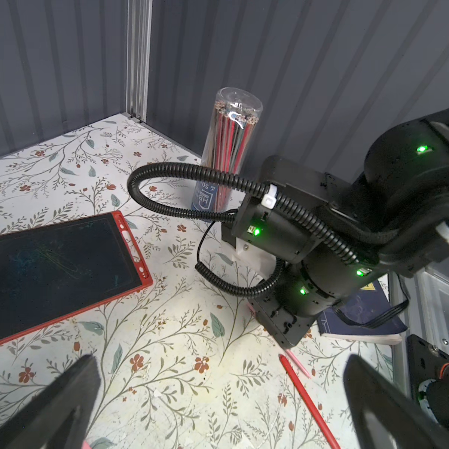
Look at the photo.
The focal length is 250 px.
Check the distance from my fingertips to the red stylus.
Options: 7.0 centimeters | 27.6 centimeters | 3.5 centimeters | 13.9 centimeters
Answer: 27.6 centimeters
